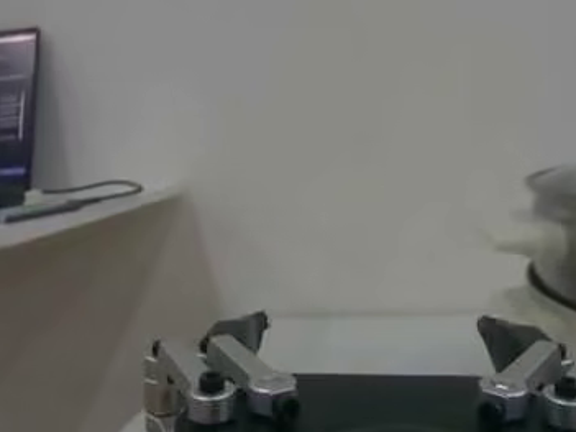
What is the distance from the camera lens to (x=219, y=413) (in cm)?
15.4

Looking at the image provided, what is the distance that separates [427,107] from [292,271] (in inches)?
11.86

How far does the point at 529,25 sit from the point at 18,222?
628 millimetres

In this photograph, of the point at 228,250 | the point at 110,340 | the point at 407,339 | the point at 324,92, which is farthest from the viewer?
the point at 110,340

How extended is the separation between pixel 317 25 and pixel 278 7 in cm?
6.3

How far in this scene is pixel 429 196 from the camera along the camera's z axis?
72.1 cm

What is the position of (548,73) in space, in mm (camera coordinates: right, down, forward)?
(337, -184, 654)

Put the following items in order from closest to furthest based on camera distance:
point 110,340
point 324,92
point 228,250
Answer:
point 324,92 → point 228,250 → point 110,340

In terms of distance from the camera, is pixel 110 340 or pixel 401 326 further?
pixel 110 340

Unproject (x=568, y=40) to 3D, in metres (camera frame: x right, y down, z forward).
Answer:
(0.359, -0.224, 0.642)

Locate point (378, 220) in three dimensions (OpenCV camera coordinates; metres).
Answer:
(0.127, 0.007, 0.747)

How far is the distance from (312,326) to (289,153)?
0.242 meters

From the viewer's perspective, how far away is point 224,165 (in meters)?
0.805

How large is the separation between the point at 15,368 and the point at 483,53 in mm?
895

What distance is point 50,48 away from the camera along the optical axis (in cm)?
87.2

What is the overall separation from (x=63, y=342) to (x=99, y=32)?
0.496 meters

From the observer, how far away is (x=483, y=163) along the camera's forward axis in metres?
0.694

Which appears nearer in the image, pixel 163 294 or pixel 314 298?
pixel 314 298

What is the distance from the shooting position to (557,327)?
13.31 inches

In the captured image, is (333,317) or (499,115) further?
(333,317)

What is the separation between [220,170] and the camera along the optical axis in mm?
807

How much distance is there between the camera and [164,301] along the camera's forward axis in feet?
2.831

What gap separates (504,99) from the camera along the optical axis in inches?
26.58
